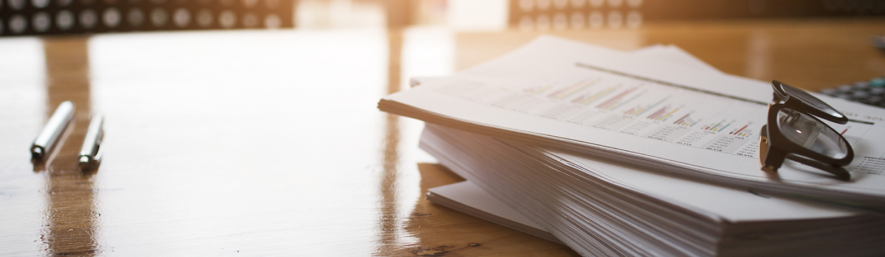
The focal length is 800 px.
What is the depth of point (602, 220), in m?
0.557
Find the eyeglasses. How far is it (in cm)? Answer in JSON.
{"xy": [803, 134], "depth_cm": 57.6}
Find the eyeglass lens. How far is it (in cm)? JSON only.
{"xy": [811, 134], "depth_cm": 58.6}
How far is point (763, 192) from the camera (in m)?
0.526
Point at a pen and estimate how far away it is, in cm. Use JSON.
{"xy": [52, 131], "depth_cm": 84.5}
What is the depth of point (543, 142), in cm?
61.1
